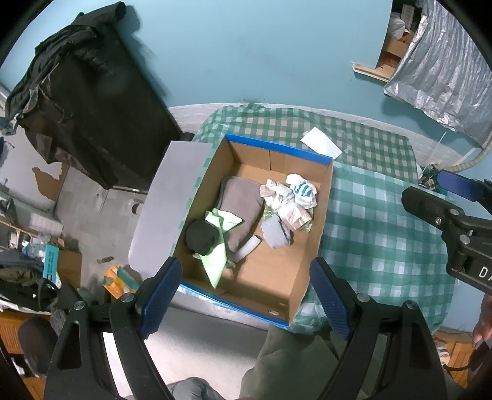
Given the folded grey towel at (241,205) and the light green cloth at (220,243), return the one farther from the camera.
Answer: Of the folded grey towel at (241,205) and the light green cloth at (220,243), the more distant from the viewpoint is the folded grey towel.
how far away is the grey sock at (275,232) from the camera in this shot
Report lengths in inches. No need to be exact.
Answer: The grey sock at (275,232) is at a depth of 14in.
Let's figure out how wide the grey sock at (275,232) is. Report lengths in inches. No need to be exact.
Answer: The width across the grey sock at (275,232) works out to 3in.
